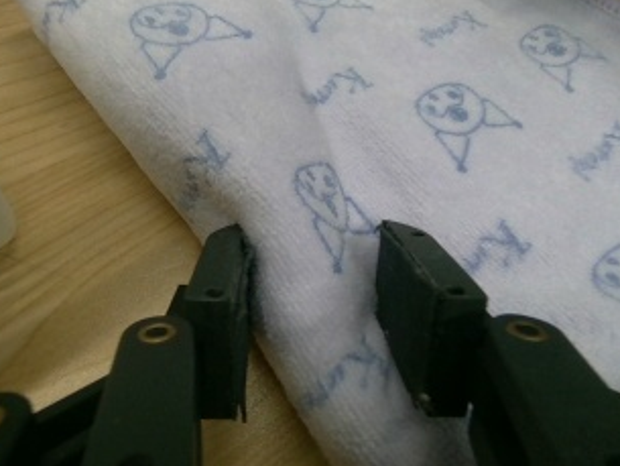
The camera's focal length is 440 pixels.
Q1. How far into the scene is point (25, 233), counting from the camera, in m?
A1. 0.10m or so.

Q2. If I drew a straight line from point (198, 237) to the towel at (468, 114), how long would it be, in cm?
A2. That's roughly 8cm.

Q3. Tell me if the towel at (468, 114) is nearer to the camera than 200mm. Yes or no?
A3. yes

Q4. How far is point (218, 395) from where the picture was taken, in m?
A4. Around 0.07m.

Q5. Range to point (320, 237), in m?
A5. Its depth is about 0.09m.

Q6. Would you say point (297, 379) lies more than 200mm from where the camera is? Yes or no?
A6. no

